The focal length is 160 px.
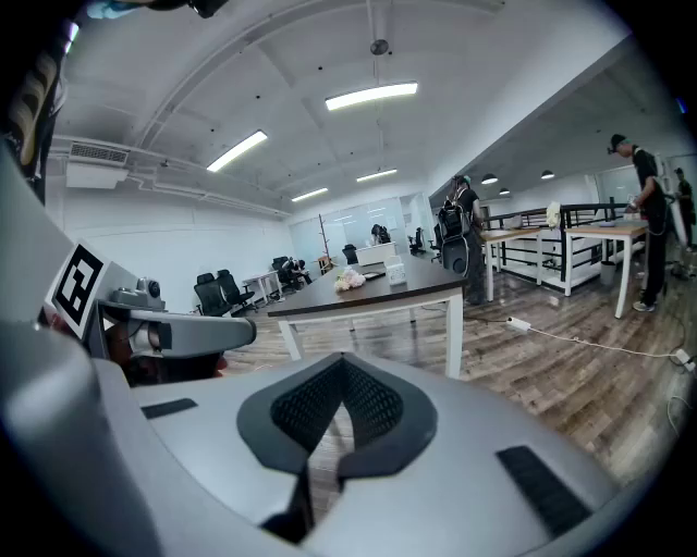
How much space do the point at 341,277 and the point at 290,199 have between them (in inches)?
233.26

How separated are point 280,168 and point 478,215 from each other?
483.0 centimetres

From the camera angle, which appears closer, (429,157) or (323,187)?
(429,157)

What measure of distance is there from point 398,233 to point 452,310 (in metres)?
5.110

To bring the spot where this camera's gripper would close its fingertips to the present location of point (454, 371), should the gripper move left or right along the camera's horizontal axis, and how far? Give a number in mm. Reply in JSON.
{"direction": "right", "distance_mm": 501}

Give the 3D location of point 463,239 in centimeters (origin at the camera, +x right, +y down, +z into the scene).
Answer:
(131.0, -39.4, 160.6)

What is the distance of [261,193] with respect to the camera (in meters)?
4.652

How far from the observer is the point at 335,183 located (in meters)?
5.458

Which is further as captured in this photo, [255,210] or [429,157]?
[255,210]

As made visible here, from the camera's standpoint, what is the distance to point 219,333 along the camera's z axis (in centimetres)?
10.1

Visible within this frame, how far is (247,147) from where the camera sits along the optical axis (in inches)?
75.41

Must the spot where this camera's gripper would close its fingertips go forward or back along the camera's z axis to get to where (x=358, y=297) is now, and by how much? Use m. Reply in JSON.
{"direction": "forward", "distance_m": 0.508}

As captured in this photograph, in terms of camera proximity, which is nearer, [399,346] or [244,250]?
[399,346]

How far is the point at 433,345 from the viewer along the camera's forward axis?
128.3 centimetres

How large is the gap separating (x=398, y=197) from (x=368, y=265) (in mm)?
4805

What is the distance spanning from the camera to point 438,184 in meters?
4.147

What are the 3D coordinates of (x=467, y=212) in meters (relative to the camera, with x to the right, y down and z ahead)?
(1.359, -0.700, 1.543)

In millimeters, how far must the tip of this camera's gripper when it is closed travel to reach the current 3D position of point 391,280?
580

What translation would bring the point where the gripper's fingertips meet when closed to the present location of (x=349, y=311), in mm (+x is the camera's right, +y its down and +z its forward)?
(15, 87, 507)

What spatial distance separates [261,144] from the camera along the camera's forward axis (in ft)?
9.373

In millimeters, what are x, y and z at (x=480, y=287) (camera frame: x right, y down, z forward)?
(1609, 156, 1656)

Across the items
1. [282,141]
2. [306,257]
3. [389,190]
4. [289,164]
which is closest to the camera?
[282,141]

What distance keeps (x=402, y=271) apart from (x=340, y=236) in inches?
205.10

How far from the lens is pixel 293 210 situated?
19.363 feet

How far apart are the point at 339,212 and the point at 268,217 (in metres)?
2.488

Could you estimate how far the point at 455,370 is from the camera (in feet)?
1.999

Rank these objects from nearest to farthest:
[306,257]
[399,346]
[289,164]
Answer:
[399,346]
[289,164]
[306,257]
